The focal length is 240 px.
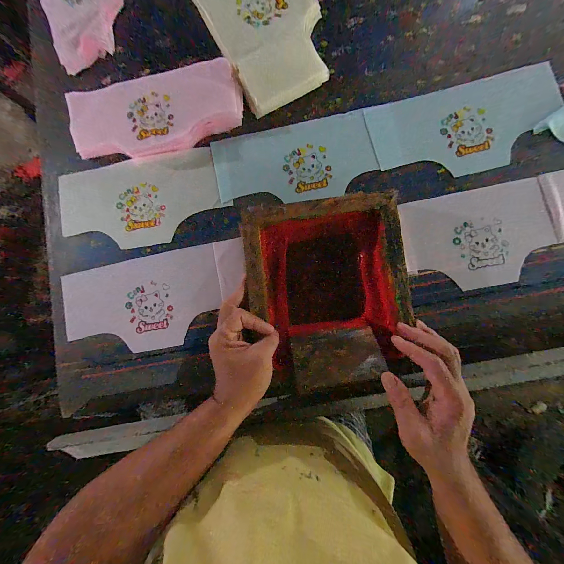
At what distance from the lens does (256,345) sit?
0.31 meters

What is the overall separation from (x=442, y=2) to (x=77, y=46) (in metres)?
0.68

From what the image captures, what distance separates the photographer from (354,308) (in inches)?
15.14

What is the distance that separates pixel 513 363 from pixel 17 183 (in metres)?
1.00

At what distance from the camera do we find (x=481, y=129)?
1.330ft

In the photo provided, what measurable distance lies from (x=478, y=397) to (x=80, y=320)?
41.95 inches

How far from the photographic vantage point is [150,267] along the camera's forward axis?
41.1 centimetres

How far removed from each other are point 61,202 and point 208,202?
0.28m

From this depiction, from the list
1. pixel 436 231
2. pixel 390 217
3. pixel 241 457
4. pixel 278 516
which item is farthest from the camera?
pixel 436 231

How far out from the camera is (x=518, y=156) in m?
0.40

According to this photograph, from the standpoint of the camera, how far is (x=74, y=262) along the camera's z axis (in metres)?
0.43

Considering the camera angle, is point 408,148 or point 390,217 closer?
point 390,217

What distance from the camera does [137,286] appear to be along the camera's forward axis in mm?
410

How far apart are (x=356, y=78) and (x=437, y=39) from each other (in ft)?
0.53

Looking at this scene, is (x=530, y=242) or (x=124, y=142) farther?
(x=124, y=142)

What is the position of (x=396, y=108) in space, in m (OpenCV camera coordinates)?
(0.198, -0.301, 0.420)

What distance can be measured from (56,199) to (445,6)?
0.80 metres

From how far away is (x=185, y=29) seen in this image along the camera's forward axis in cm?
46.3

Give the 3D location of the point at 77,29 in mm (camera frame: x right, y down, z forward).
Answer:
(-388, -480, 461)

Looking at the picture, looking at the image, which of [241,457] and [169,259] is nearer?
[241,457]

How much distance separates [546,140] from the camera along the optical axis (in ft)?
1.29

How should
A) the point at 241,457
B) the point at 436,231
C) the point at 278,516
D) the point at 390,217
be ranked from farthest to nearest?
1. the point at 436,231
2. the point at 390,217
3. the point at 241,457
4. the point at 278,516

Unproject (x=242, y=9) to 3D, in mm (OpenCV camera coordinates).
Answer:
(-70, -489, 435)
